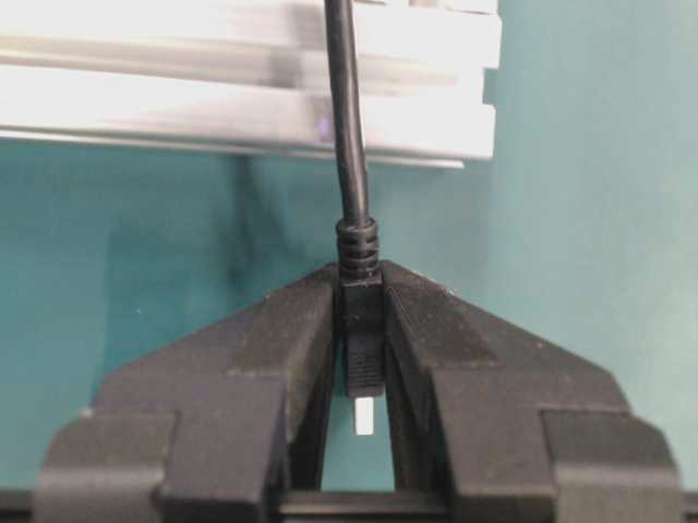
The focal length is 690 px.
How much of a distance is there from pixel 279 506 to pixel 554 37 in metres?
0.14

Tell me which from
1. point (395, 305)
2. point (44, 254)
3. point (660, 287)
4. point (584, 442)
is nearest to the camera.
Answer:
point (584, 442)

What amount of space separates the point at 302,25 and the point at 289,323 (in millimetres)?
63

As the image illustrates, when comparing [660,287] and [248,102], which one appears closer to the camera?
[248,102]

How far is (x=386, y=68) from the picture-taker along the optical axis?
0.465ft

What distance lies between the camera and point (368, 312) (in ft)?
0.44

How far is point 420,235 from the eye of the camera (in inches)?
6.64

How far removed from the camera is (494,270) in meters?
0.17

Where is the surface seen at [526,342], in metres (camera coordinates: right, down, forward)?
(0.026, 0.012, 0.095)

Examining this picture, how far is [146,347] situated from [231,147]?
50mm

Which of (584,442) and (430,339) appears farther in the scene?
(430,339)

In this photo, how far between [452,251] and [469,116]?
0.04 m

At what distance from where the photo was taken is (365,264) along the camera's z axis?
0.13 m

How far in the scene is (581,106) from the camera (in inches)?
6.80

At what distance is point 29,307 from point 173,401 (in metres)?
0.10

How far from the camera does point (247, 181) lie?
0.532 feet

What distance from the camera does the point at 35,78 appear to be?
130 mm

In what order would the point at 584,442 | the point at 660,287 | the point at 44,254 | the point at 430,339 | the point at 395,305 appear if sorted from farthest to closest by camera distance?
the point at 660,287 > the point at 44,254 > the point at 395,305 > the point at 430,339 > the point at 584,442

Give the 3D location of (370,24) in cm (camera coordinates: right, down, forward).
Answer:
(0.7, -4.6, 13.7)

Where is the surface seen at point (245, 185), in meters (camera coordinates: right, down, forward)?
(-0.021, -0.017, 0.162)

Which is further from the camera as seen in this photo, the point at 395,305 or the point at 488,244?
the point at 488,244

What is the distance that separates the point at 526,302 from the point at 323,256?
0.05 metres

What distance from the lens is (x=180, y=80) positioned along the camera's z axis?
133 mm
